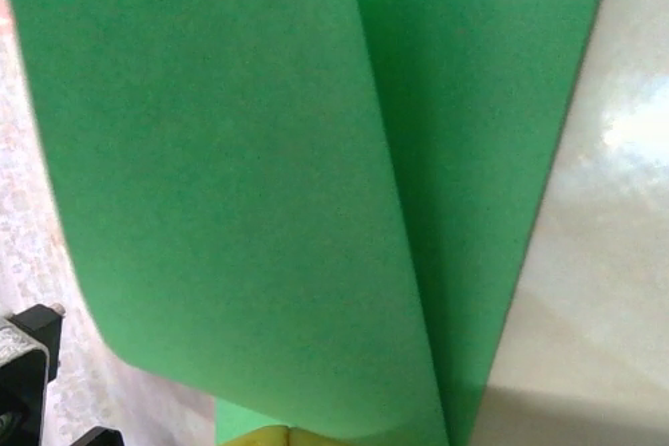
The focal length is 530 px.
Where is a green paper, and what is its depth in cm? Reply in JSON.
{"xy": [198, 63], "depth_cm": 5.2}
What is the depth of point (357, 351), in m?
0.065
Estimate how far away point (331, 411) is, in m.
0.071
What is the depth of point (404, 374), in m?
0.066
